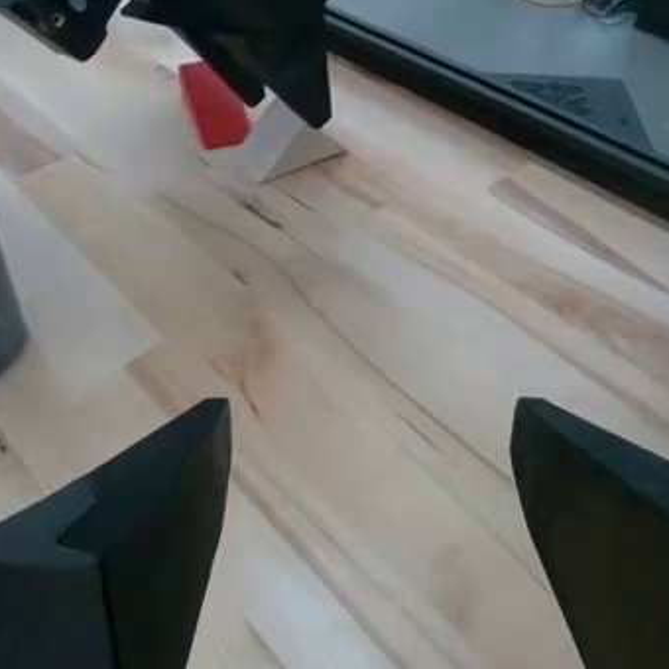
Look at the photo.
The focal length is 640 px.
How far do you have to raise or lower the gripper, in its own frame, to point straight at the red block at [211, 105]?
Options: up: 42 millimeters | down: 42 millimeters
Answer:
up: 42 millimeters
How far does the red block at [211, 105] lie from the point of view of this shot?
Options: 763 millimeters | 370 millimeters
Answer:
370 millimeters
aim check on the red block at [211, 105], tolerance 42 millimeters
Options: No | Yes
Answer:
No
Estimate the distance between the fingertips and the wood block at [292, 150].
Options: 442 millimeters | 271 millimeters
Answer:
271 millimeters
